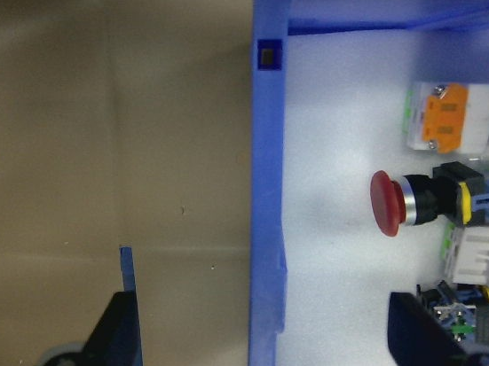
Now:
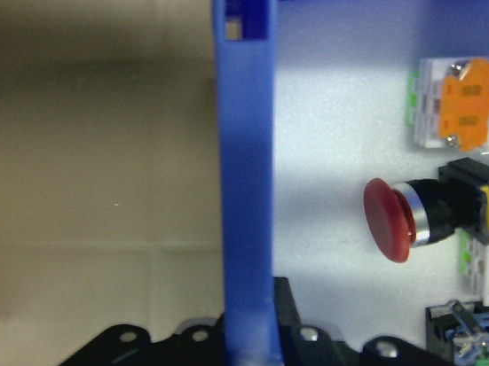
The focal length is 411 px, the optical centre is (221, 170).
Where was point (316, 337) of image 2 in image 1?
on the gripper
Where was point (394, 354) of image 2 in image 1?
on the gripper
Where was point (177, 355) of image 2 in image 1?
on the gripper
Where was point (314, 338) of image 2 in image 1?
on the gripper
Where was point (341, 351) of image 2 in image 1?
on the gripper
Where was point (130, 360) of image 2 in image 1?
on the gripper
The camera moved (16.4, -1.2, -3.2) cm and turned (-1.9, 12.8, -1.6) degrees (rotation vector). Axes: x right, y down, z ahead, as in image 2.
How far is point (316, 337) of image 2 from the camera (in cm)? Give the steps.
Match in image 1: it moves with the camera, so can't triangulate
Depth ≈ 10.8 cm
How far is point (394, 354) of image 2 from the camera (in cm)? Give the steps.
Match in image 1: it moves with the camera, so can't triangulate
Depth ≈ 10.0 cm
